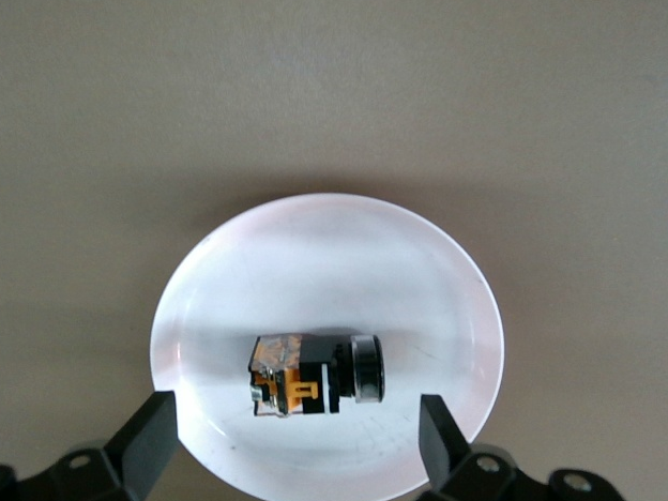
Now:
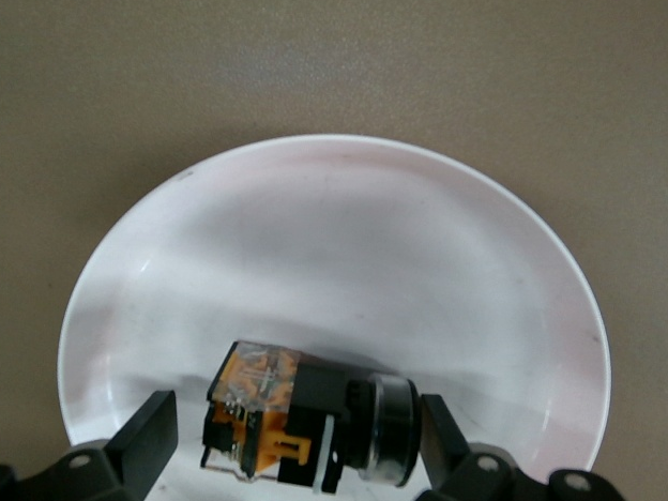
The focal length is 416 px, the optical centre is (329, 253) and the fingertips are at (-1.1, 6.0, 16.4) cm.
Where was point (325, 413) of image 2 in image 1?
[321, 363]
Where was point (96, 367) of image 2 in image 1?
[174, 371]
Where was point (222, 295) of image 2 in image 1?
[243, 308]
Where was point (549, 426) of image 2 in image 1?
[476, 346]
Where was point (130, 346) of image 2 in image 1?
[191, 354]
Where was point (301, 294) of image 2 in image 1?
[293, 295]
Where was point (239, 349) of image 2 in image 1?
[262, 340]
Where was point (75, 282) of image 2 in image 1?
[151, 325]
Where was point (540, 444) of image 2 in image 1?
[473, 358]
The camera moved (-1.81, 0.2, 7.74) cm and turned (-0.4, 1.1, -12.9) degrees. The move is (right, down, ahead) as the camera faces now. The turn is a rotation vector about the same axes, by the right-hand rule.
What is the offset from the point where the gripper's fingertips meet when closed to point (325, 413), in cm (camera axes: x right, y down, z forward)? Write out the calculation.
Match in image 1: (321, 363)
Lens distortion: small
Without the rotation = (321, 363) rotated by (0.4, -1.1, 12.9) degrees = (289, 355)
Parallax in y = 355 - 413 = -58 px
Pixels from centre = 355 - 253 = 102 px
Depth = (focal length * move down - pixels from centre * move ahead) / parallax = (416 * 0.2 - 102 * 7.74) / (-58) = (83.2 - 789.48) / (-58) = -706.28 / (-58) = 12.2 cm
Right of the camera = (x - centre x) * depth / focal length = (325 - 329) * 12.2 / 416 = -0.1 cm
Down from the camera = (y - centre y) * depth / focal length = (413 - 253) * 12.2 / 416 = 4.7 cm
From the fingertips = (right, down, depth) - fingertips = (-0.1, 4.7, 12.2) - (-1.1, 6.0, 16.4) = (1.0, -1.3, -4.2) cm
Would the fingertips close on that exact spot? maybe
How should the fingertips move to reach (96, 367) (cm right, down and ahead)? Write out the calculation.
Match in image 1: (174, 371)
Lens distortion: small
Without the rotation = (174, 371) rotated by (0.4, -1.1, 12.9) degrees = (143, 330)
Parallax in x = 143 - 96 = 47 px
Pixels from centre = 143 - 329 = -186 px
Depth = (focal length * move right - pixels from centre * move ahead) / parallax = (416 * (-1.81) - (-186) * 7.74) / 47 = (-752.96 - (-1439.64)) / 47 = 686.68 / 47 = 14.6 cm
Right of the camera = (x - centre x) * depth / focal length = (96 - 329) * 14.6 / 416 = -8.2 cm
Down from the camera = (y - centre y) * depth / focal length = (367 - 253) * 14.6 / 416 = 4.0 cm
From the fingertips = (right, down, depth) - fingertips = (-8.2, 4.0, 14.6) - (-1.1, 6.0, 16.4) = (-7.1, -2.0, -1.8) cm
Would the fingertips close on that exact spot? no
